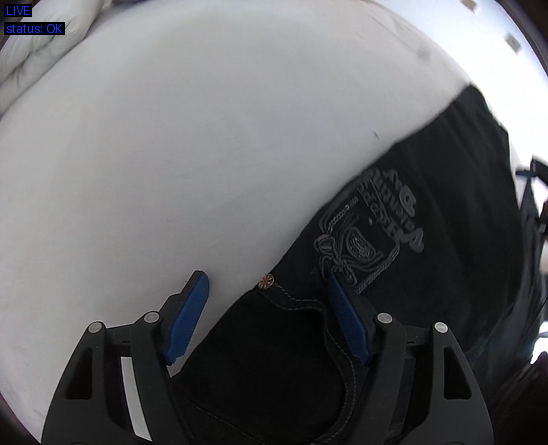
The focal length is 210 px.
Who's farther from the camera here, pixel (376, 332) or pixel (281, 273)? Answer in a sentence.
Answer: Measured from the camera, the farther of pixel (376, 332) and pixel (281, 273) is pixel (281, 273).
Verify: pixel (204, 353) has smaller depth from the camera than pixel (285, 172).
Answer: Yes.
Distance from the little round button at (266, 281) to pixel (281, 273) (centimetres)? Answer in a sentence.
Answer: The Euclidean distance from pixel (281, 273) to the little round button at (266, 281) measures 1.1 cm.
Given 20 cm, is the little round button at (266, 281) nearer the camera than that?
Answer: Yes.
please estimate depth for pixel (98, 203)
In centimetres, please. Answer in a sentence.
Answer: Pixel (98, 203) is at a depth of 13.7 cm.
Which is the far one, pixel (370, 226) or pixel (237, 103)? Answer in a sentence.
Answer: Between pixel (370, 226) and pixel (237, 103), the object deeper in the scene is pixel (237, 103).
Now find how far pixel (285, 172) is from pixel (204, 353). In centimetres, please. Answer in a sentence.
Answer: The vector from pixel (204, 353) to pixel (285, 172) has a length of 13.8 cm.
